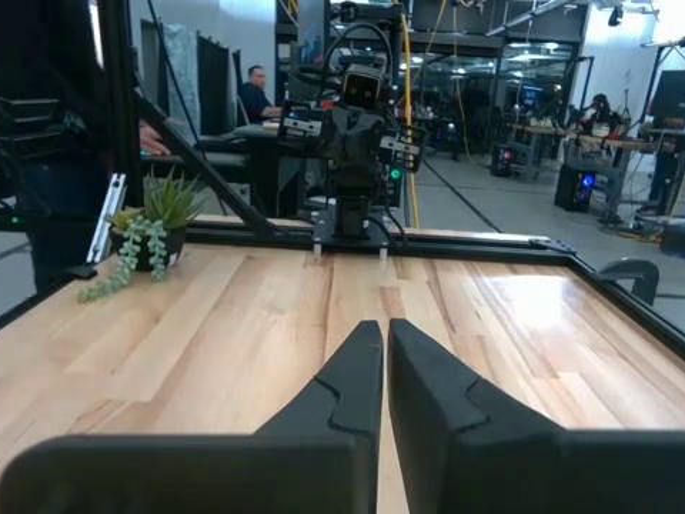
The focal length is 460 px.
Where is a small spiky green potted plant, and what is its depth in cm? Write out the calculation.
Pixel: (147, 227)
Edges: (112, 229), (176, 259)
Size in the image = sqrt((176 - 112)^2 + (259 - 229)^2) = 71 px
Physical size: about 9.1 cm
Depth = focal length * physical size / size in the image = 460 * 9.1 / 71 = 59.0 cm
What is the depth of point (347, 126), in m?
0.56
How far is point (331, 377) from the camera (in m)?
0.07
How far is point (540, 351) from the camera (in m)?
0.49
